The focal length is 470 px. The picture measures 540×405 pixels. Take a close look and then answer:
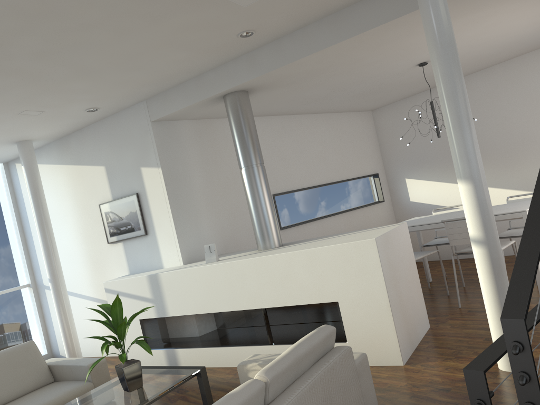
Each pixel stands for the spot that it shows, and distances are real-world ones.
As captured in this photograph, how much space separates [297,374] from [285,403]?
0.24 m

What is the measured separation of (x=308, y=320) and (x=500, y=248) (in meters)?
1.38

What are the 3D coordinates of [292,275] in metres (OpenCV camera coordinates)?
(0.16, 0.43, 3.36)

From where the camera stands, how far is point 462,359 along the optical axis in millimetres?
2899

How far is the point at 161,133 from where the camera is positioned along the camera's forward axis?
436 centimetres

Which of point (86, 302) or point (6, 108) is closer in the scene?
point (6, 108)

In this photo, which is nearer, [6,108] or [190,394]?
[190,394]

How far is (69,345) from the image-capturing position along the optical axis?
478 centimetres

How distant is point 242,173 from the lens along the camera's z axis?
13.0ft

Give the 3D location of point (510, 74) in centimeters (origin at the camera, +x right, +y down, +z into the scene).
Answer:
(268, -156, 521)

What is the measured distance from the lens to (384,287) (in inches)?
119

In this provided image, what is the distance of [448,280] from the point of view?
5026 millimetres

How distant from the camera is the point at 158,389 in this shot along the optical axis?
276 cm

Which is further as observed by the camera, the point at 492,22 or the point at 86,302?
the point at 86,302

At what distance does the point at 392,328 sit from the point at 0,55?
291 centimetres

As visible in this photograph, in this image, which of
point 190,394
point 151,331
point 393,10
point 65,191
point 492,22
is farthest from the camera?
point 65,191

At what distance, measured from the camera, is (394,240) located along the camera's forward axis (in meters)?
3.30

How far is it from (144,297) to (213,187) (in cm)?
124

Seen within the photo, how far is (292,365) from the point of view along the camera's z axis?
76.6 inches

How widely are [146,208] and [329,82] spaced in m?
2.10

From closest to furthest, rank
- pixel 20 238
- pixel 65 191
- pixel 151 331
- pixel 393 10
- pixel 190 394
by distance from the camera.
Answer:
pixel 393 10 < pixel 190 394 < pixel 151 331 < pixel 65 191 < pixel 20 238

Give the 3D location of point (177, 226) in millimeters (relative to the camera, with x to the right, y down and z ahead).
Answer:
(-858, 109, 4336)

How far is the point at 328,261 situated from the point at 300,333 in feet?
1.98
